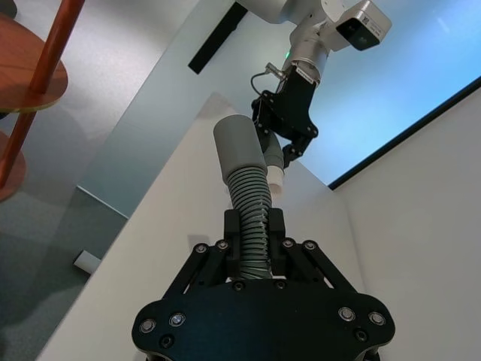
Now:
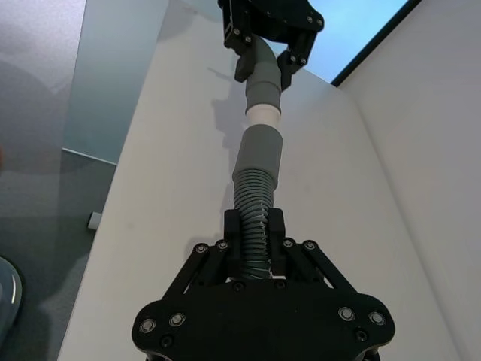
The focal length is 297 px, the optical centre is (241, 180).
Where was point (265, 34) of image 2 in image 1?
[278, 131]
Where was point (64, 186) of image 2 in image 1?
[66, 219]
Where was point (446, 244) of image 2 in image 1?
[405, 345]
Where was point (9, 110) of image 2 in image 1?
[46, 142]
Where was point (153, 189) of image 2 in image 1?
[166, 220]
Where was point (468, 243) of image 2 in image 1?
[424, 347]
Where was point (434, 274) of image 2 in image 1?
out of view
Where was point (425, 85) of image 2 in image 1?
[403, 202]
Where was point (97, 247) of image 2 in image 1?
[116, 246]
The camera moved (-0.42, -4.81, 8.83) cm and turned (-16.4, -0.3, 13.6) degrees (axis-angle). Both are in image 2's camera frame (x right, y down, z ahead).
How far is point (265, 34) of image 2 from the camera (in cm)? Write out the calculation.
Same point in image 1: (278, 131)
Lens distortion: small
Corrected for the turn = (278, 131) rotated by (16.4, 0.3, -13.6) degrees = (259, 29)
Parallax in x = 259 − 265 = -6 px, too small to triangulate
Depth by eye ≈ 26.5 cm
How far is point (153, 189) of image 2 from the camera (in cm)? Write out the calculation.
Same point in image 1: (166, 220)
Lens distortion: small
Corrected for the turn = (166, 220) rotated by (16.4, 0.3, -13.6) degrees = (169, 152)
Parallax in y = 152 − 189 = -37 px
Pixels from centre = 152 − 180 = -28 px
Depth = (focal length × move down − pixels from centre × move ahead) ÷ parallax = (297 × (-4.81) − (-28) × 8.83) ÷ (-37) = (-1428.57 − (-247.24)) ÷ (-37) = -1181.33 ÷ (-37) = 31.9 cm
